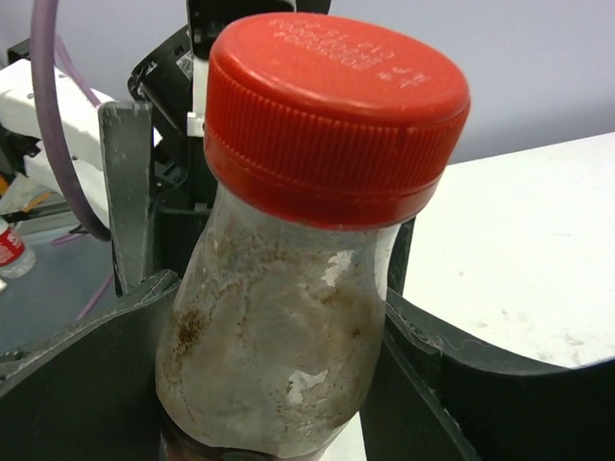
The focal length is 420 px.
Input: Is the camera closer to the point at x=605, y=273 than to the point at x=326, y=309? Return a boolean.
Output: false
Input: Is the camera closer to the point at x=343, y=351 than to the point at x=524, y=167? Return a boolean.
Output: true
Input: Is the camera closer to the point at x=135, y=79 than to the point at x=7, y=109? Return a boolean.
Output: true
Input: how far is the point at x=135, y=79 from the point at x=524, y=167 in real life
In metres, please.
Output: 0.628
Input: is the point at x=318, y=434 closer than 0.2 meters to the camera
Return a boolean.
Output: true
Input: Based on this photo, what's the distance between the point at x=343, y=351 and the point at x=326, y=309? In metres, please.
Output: 0.013
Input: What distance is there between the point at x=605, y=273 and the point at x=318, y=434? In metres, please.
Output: 0.559
